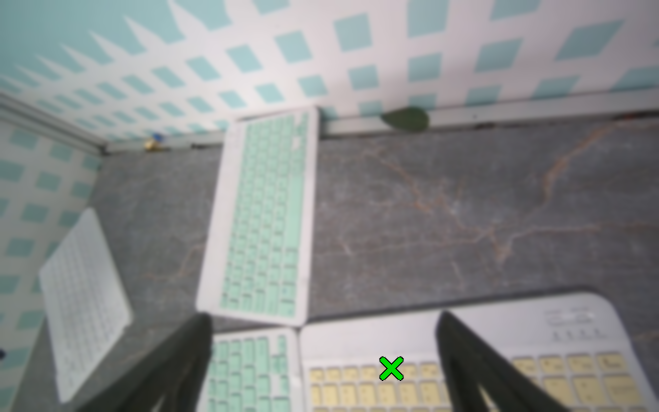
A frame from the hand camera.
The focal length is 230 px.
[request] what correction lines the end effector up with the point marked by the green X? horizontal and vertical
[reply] You'd go 2.3 inches to the right and 4.9 inches down.
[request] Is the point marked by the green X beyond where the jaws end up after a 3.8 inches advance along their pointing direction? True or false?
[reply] False.
